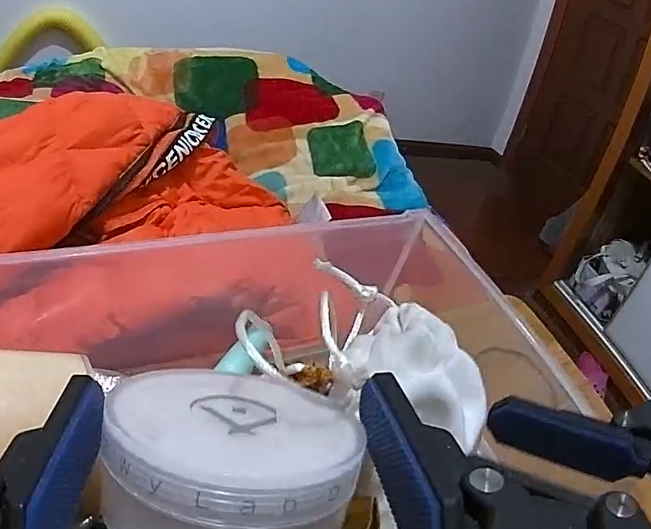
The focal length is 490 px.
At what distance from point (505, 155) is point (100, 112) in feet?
8.057

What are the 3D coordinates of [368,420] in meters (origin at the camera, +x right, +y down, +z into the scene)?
(0.011, 0.036, 0.111)

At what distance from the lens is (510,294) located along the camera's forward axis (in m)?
1.619

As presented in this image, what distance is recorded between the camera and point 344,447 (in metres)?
0.104

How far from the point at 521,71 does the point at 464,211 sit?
90.7 cm

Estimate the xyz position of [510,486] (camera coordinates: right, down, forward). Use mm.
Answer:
(35, 40, 78)

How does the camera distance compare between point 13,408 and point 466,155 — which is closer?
point 13,408

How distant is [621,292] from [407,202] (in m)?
1.094

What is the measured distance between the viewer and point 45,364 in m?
0.118

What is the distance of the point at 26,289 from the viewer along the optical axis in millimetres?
150

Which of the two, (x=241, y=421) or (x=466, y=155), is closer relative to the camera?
(x=241, y=421)

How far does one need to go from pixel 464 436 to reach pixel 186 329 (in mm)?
125

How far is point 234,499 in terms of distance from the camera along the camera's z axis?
85mm

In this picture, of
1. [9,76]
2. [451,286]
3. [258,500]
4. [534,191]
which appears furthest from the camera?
[534,191]

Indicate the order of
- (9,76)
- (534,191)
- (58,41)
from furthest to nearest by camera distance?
(534,191), (58,41), (9,76)

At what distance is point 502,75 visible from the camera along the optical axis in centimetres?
224.3

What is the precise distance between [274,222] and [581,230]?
1335 mm

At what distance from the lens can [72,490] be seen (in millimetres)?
80

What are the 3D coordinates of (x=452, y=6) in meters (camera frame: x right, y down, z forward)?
(0.594, -1.095, 1.871)

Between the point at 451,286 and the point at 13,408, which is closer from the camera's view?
the point at 13,408

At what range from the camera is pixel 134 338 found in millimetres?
190

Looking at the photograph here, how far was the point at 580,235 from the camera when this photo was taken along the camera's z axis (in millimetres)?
1422
